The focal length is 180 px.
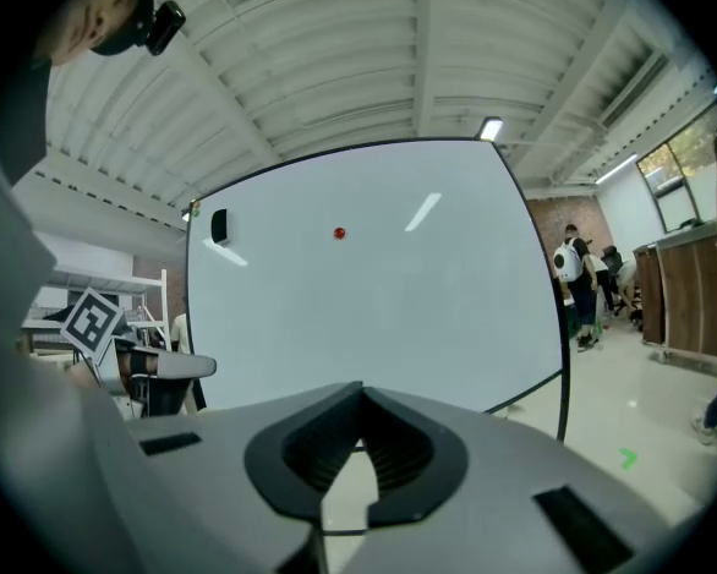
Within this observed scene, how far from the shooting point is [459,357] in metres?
0.43

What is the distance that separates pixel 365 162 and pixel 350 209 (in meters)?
0.19

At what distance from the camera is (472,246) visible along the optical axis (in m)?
0.47

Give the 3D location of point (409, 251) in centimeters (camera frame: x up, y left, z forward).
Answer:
(9.5, -13.5, 47.5)

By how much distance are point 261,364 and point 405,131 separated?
2.36 m

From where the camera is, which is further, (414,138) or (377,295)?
(414,138)

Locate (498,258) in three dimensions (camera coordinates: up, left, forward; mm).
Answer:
(83, -411, 462)

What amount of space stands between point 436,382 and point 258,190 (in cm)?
78.5

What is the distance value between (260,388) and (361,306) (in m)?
0.37

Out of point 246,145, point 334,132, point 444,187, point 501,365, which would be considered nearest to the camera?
point 501,365

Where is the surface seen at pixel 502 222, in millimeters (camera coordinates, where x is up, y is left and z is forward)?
(205, -452, 476)

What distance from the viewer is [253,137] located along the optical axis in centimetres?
122.5

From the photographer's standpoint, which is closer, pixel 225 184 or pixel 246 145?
pixel 225 184

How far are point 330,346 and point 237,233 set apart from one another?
0.45 metres

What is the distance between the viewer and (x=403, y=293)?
18.16 inches

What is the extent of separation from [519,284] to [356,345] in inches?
20.11

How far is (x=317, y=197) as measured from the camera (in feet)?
1.68

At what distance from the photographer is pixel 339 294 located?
0.47 metres

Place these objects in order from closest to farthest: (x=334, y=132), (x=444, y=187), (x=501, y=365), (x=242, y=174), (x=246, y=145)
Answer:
1. (x=501, y=365)
2. (x=444, y=187)
3. (x=246, y=145)
4. (x=334, y=132)
5. (x=242, y=174)

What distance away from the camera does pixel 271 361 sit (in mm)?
454

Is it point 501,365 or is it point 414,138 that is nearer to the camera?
point 501,365

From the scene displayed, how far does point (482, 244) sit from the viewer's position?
0.47 meters

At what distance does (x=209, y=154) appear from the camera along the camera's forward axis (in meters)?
1.30
